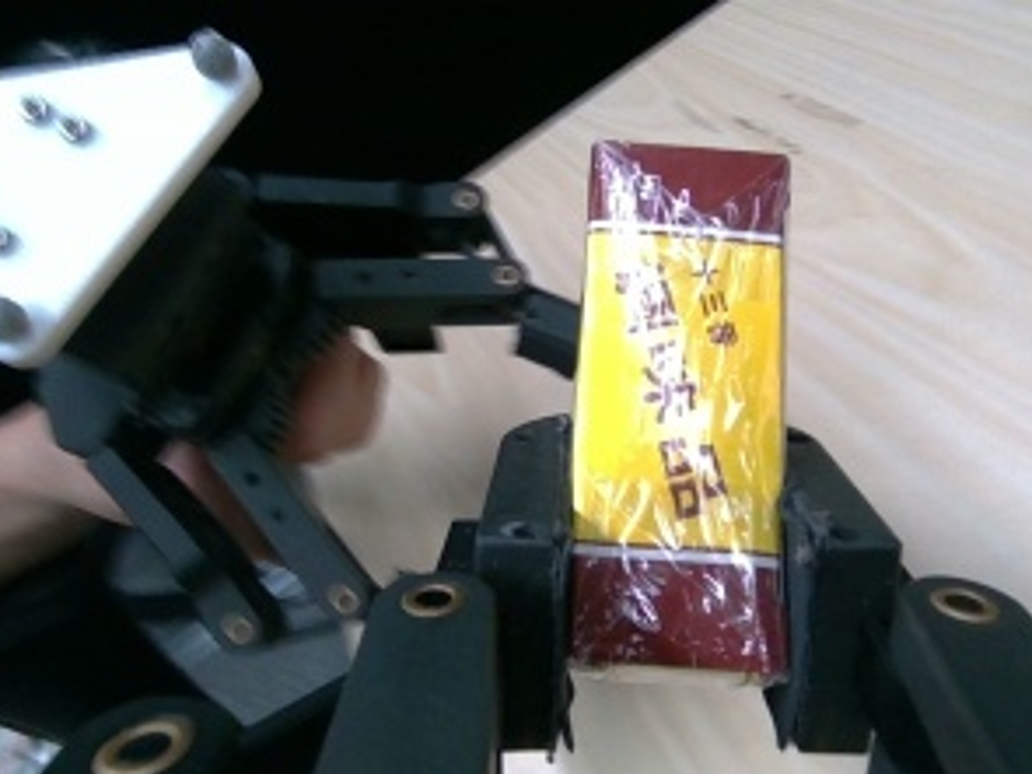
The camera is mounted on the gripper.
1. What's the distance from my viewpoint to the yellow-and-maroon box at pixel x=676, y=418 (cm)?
8.6 cm
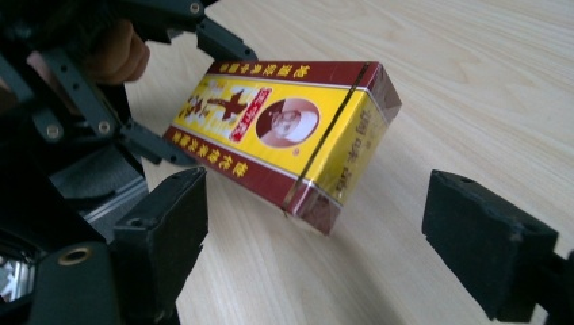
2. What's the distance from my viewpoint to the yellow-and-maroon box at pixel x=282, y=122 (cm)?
11.3 cm
